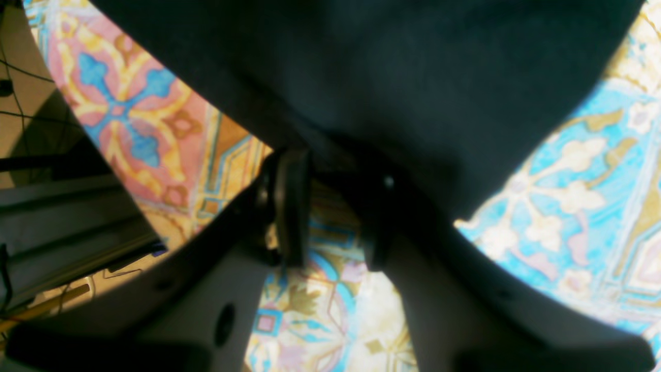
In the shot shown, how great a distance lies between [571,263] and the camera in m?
0.116

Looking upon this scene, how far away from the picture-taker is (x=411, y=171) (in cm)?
11.0

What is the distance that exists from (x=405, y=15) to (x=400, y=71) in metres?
0.019

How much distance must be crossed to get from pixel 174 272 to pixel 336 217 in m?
0.075

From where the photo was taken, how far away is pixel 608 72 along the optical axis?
0.339 feet

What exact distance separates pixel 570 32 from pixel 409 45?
5.7cm

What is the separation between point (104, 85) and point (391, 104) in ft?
0.427

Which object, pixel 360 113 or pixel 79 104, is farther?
pixel 79 104

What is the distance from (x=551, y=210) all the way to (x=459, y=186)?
0.136 feet

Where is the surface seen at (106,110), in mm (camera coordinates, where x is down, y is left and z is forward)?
(-35, 105, 131)

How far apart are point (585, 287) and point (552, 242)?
24 mm

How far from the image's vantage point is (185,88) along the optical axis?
0.125 m

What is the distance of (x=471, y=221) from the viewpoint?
114 mm

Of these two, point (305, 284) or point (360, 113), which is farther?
point (305, 284)

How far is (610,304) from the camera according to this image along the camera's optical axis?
117mm

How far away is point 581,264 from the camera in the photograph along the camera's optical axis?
0.379 ft

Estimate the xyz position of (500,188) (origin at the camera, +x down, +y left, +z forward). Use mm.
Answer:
(1, -67, 112)

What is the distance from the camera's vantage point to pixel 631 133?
10.6cm

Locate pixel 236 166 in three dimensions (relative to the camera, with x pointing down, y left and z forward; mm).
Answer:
(-9, 43, 128)

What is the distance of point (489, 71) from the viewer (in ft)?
0.330

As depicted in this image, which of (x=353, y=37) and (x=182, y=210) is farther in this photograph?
(x=182, y=210)
